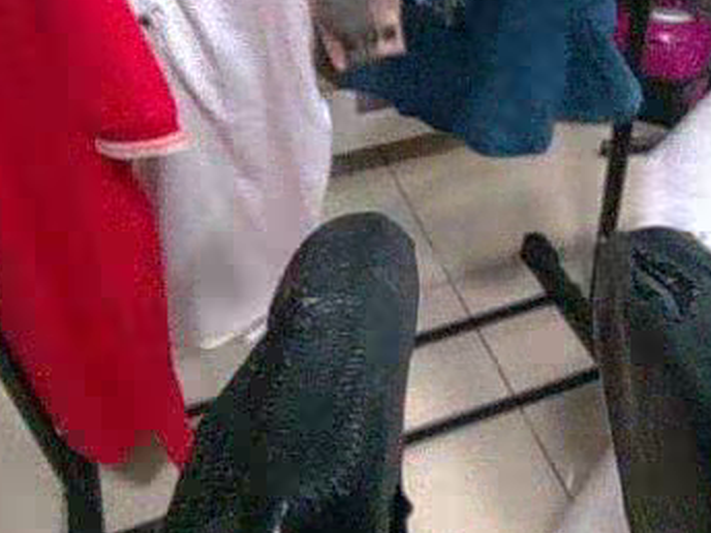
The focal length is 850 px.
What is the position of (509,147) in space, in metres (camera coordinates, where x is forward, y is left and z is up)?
(0.801, -0.149, 0.115)

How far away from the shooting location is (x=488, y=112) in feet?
2.567

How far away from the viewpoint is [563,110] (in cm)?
78.0

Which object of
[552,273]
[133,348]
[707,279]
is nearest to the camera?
[707,279]

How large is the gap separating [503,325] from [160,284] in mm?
533

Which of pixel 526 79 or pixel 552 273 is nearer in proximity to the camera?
pixel 526 79

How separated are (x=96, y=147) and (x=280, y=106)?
152 millimetres

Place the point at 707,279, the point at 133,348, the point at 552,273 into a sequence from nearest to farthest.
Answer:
the point at 707,279, the point at 133,348, the point at 552,273

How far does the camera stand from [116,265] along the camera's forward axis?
664 millimetres

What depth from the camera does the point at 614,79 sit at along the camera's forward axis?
74.8 centimetres

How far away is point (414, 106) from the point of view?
2.791 feet

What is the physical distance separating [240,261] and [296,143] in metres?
0.143

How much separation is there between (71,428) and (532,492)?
18.78 inches

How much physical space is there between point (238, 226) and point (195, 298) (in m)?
0.088

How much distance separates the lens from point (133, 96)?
542mm

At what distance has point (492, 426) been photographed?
983mm

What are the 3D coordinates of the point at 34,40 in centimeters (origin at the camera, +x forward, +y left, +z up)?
(53.8, 20.0, 14.2)

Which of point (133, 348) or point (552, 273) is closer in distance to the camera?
point (133, 348)

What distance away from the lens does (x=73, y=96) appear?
553 millimetres

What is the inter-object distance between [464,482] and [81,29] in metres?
0.633

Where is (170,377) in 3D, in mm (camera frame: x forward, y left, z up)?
(794, 166, -99)

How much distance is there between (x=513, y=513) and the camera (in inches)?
35.85
